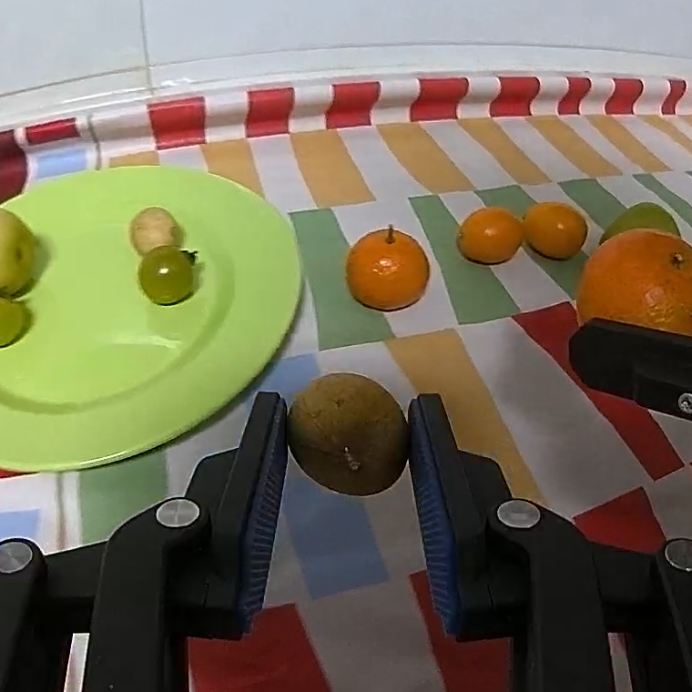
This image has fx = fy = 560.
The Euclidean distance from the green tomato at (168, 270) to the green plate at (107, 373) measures 0.057 m.
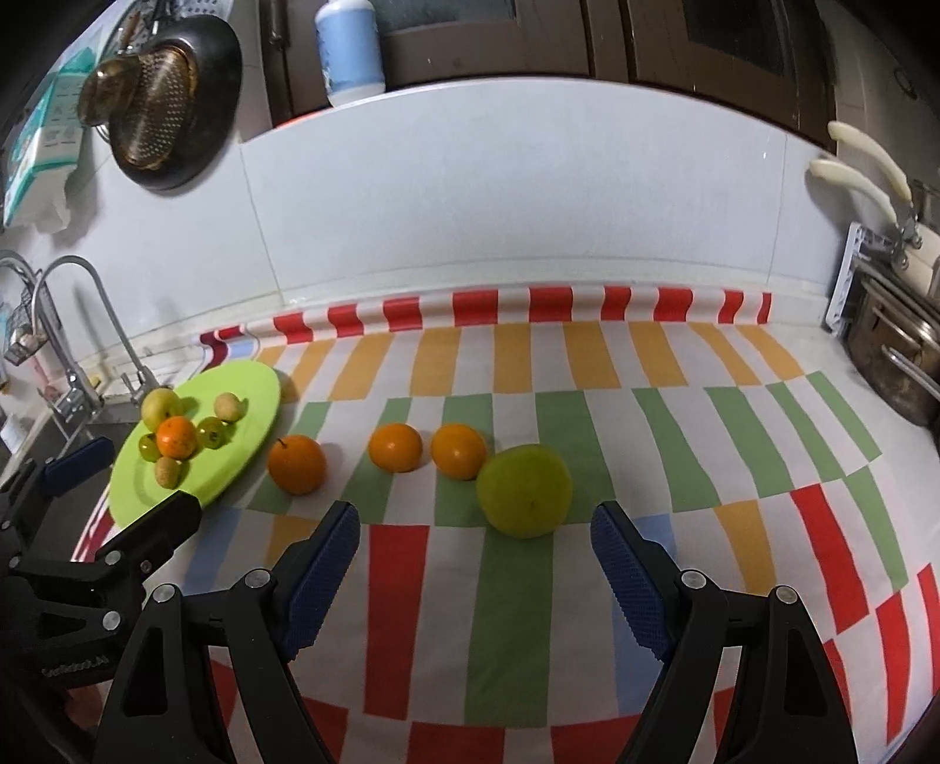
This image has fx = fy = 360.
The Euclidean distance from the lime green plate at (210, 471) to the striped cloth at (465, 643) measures 0.239 m.
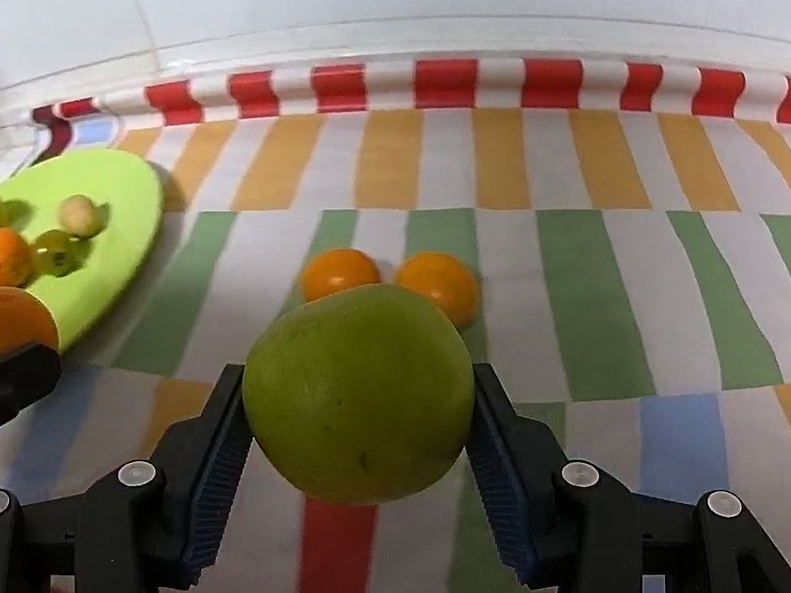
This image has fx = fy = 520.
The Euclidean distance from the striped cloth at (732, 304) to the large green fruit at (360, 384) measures 0.214 m.
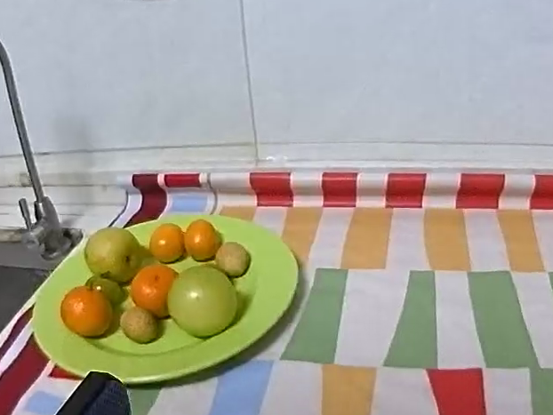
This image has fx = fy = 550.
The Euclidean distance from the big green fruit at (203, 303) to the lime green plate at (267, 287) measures 0.065 m.
